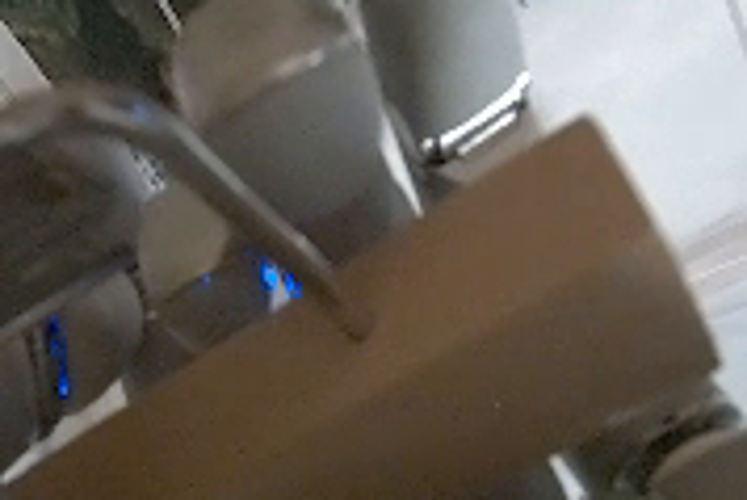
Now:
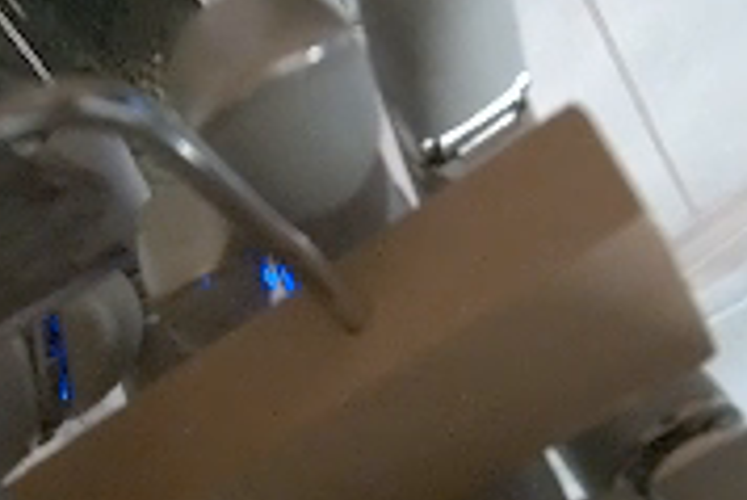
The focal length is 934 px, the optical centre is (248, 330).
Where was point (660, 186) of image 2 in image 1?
out of view
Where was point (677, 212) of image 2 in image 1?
out of view
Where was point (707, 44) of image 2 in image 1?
out of view
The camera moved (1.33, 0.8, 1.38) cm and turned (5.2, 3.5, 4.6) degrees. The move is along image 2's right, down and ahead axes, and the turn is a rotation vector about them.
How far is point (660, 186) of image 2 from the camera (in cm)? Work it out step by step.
In image 1: out of view, so can't triangulate
Depth by eye ≈ 41.6 cm
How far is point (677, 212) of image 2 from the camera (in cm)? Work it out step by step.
In image 1: out of view, so can't triangulate
Depth by eye ≈ 42.4 cm
